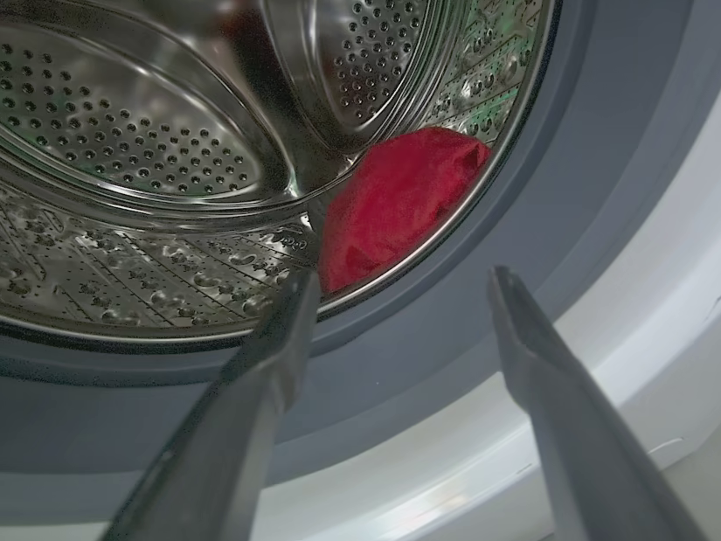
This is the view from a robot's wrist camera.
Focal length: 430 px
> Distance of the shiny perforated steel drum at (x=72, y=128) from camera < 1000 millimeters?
Yes
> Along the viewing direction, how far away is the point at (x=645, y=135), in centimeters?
Approximately 14.5 centimeters
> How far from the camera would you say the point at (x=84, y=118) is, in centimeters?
Approximately 46.1 centimeters
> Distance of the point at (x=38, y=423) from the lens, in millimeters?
Approximately 189 millimeters
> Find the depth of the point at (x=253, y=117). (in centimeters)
Approximately 48.9 centimeters
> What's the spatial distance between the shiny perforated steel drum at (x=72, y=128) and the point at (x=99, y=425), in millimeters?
Approximately 383 millimeters
